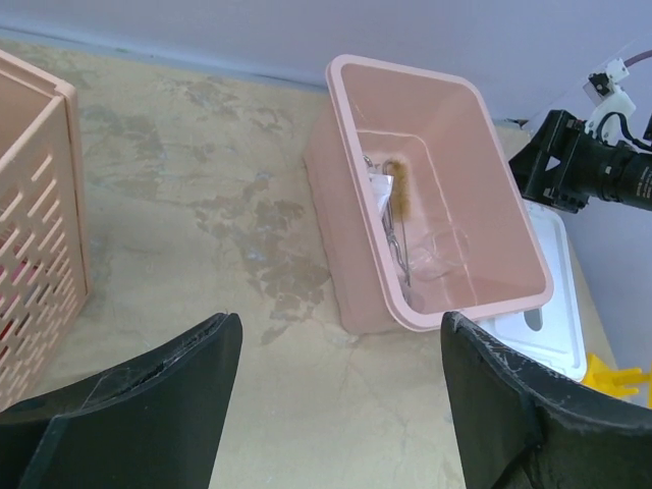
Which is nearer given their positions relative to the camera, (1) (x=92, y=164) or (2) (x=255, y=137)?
(1) (x=92, y=164)

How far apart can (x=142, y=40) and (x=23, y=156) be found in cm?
42.3

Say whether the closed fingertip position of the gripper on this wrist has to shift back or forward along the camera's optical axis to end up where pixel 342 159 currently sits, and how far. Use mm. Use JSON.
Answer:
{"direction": "forward", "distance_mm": 288}

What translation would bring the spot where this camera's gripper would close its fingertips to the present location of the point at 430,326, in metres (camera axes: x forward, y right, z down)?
(0.226, 0.086, 0.045)

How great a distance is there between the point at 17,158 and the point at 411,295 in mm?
447

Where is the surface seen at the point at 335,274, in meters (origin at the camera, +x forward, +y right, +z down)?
(0.497, 0.012, 0.034)

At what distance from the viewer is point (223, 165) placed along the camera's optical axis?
51.3 cm

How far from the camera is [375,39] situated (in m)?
0.576

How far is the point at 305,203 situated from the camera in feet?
1.765

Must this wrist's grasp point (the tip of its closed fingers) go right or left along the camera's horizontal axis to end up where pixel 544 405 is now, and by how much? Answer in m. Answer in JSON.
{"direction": "right", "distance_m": 0.031}

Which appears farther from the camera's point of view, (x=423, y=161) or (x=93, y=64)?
(x=423, y=161)

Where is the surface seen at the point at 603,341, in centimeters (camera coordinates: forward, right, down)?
(67.7, 45.5, 16.0)

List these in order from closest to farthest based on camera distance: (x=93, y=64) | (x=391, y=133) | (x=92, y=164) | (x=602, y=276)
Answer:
(x=92, y=164), (x=93, y=64), (x=391, y=133), (x=602, y=276)

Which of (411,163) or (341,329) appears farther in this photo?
(411,163)

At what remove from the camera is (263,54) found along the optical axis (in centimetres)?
57.2

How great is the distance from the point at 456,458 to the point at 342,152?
0.368 m

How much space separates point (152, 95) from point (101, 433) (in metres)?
0.508

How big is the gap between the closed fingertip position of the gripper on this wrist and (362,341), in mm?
363

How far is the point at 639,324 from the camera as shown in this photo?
2.158 ft

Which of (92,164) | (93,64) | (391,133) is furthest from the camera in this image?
(391,133)

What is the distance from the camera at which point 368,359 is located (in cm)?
49.2

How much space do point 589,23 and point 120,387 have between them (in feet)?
2.509

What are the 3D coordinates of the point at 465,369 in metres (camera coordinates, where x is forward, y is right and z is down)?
(0.112, 0.037, 0.033)

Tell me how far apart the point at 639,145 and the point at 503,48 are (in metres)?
0.286

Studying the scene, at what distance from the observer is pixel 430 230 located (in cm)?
59.3

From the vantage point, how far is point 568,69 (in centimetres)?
70.5

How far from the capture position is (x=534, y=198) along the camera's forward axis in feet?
1.618
